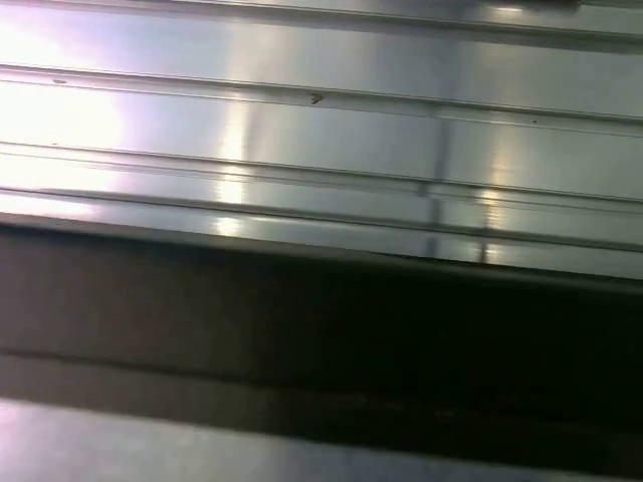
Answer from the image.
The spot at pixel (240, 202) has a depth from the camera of 21 centimeters.
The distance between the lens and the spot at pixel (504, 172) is 20 centimeters.
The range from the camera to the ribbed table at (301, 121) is 21 centimeters.
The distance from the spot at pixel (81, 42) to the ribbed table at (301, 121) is 12 centimeters.
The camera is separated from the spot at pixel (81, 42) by 20 centimeters.
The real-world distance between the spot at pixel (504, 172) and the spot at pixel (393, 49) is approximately 8 centimeters.
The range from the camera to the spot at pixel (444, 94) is 20 centimeters.
